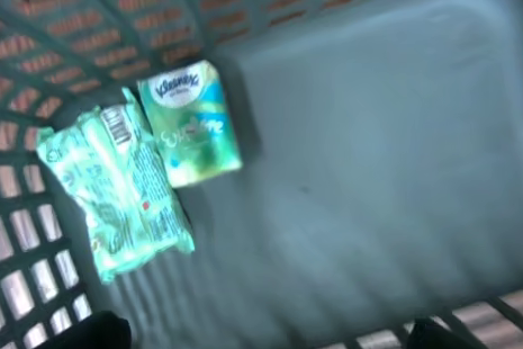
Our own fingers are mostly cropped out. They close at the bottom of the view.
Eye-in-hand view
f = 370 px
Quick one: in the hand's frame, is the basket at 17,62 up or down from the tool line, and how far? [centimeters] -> Up: 5.5cm
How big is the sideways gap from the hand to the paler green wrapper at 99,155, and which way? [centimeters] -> Left: 11.3cm
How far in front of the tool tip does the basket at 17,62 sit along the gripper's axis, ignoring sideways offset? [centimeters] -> 13.3cm
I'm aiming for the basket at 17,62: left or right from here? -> Left
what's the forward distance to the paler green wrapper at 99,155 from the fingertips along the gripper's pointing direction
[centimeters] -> 16.9cm
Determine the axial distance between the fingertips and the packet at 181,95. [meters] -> 0.174m
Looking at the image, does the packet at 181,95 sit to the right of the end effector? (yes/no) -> No
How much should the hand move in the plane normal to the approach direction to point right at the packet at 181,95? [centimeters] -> Left: 5.4cm, up: 3.1cm
